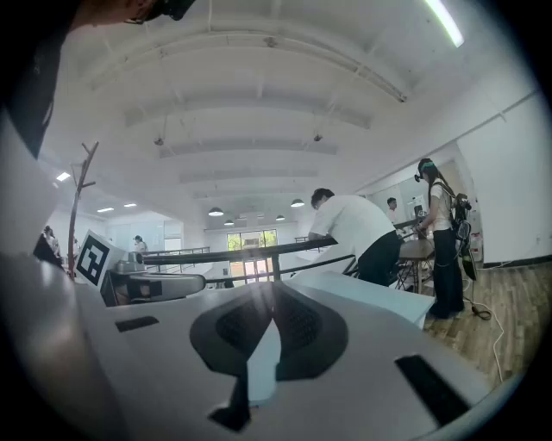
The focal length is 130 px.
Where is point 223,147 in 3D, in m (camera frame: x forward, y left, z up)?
(3.275, 1.508, 2.006)

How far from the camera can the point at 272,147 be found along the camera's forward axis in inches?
138.70

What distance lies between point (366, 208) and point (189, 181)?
5.17 metres

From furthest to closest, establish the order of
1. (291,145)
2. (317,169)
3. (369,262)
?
(317,169)
(291,145)
(369,262)

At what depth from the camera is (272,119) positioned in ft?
8.61

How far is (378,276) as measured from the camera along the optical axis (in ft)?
2.16

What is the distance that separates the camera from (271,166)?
4495 mm

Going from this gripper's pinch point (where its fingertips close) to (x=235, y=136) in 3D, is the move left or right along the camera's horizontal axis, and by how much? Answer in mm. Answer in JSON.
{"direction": "left", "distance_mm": 1112}

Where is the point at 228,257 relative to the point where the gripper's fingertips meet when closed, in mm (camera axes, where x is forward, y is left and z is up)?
(893, 392, -267)

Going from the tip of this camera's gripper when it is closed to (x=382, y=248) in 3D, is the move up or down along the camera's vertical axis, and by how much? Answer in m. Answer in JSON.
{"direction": "down", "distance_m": 0.133}

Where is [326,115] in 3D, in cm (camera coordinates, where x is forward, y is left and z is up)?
(233.0, -107.7, 225.9)

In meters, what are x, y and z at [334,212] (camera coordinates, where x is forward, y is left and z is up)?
(1.003, -0.458, 0.051)

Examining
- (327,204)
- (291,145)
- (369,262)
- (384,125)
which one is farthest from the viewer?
(291,145)

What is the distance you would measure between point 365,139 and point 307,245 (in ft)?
11.45

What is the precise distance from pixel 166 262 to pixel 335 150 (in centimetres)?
492.6

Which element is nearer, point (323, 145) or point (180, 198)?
point (323, 145)

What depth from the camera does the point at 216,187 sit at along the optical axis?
480.2 centimetres

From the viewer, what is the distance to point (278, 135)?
10.530 ft

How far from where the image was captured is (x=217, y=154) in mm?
3509

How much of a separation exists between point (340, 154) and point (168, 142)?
16.885ft

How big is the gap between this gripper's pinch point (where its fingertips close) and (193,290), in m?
0.13

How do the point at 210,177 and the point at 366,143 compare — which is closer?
the point at 366,143

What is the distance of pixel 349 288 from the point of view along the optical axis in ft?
2.06

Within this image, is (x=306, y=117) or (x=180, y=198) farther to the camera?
(x=180, y=198)

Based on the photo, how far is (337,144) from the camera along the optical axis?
139.03 inches

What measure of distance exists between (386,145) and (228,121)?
3.66 m

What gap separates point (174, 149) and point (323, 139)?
169.55 inches
